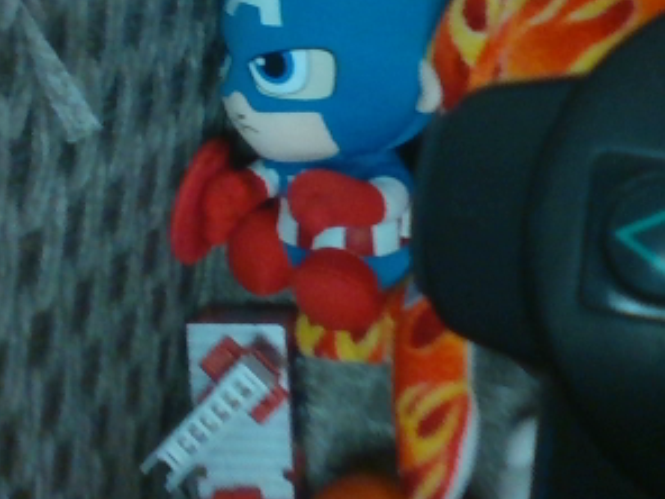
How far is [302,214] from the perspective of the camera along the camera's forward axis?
43.0 centimetres

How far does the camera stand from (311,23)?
395 millimetres

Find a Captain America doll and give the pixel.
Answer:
(308, 86)

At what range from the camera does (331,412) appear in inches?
19.76

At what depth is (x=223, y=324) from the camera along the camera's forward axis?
472 mm

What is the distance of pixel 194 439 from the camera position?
0.482 metres
